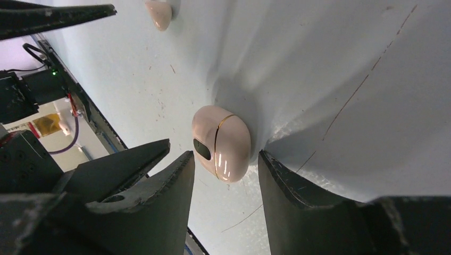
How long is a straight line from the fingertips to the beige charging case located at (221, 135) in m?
0.017 m
